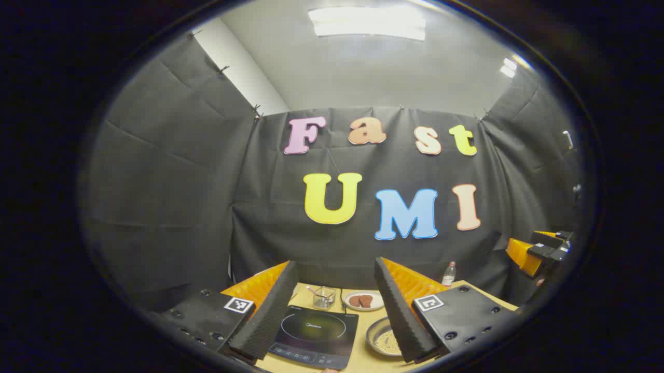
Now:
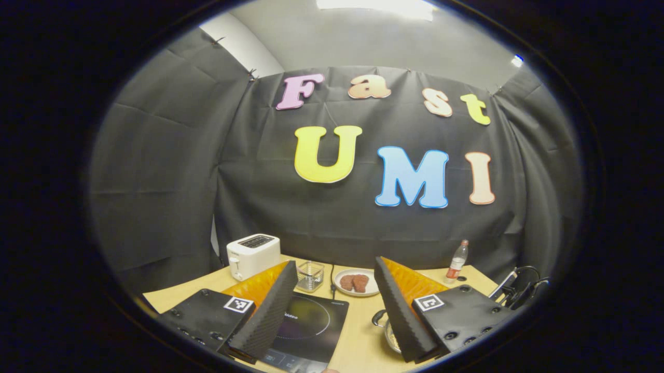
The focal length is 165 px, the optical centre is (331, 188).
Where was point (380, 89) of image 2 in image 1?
[376, 133]
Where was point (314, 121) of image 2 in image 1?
[319, 167]
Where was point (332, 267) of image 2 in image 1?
[341, 290]
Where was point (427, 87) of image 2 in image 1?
[419, 125]
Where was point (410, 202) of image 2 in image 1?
[404, 235]
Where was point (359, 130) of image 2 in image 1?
[359, 177]
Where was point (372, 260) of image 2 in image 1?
[374, 284]
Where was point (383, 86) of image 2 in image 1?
[379, 130]
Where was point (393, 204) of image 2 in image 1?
[390, 238]
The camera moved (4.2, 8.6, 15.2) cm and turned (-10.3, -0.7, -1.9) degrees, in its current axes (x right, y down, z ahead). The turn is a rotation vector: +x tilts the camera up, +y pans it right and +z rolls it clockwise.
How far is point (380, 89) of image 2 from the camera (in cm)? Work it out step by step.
Same point in image 1: (376, 133)
Lens distortion: too large to triangulate
Depth ≈ 80.7 cm
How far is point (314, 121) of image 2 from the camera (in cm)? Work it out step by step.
Same point in image 1: (319, 167)
Lens distortion: too large to triangulate
Depth ≈ 85.7 cm
